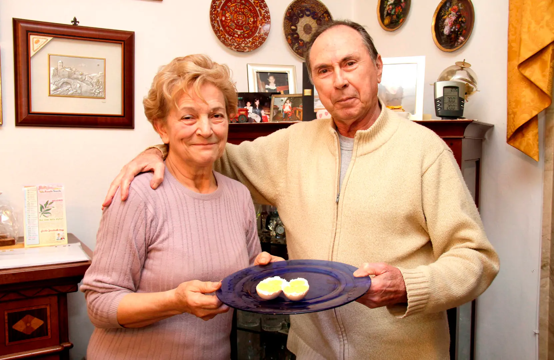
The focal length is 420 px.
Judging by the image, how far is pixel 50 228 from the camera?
81.1 inches

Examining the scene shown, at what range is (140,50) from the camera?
8.33ft

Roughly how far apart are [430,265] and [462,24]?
6.03 ft

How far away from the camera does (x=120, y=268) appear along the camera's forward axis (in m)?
1.23

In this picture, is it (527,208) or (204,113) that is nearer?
(204,113)

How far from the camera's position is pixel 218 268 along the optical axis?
1.37m

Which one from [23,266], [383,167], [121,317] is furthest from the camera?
[23,266]

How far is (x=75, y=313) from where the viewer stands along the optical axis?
7.97ft

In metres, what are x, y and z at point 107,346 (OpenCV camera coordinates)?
(-0.53, 0.52, 1.31)

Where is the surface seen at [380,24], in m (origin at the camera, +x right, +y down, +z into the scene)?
(0.76, -1.15, 3.06)

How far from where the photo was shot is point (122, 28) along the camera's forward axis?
8.13 ft

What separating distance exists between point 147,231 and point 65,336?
3.14 feet

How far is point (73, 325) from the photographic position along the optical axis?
7.97 ft

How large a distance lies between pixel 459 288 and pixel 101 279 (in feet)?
3.53

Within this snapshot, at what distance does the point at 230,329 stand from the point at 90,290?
503 mm

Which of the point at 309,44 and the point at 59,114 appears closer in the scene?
the point at 309,44

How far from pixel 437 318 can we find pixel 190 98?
1129 mm

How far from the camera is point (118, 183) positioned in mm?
1320

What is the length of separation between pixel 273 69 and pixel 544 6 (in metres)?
1.61

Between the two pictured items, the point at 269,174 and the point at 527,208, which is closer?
the point at 269,174

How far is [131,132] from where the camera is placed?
254cm

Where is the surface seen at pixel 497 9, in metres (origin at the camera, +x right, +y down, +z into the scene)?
(1.24, -0.96, 2.35)

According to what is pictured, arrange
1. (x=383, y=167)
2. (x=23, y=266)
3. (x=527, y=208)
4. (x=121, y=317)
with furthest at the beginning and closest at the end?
(x=527, y=208), (x=23, y=266), (x=383, y=167), (x=121, y=317)
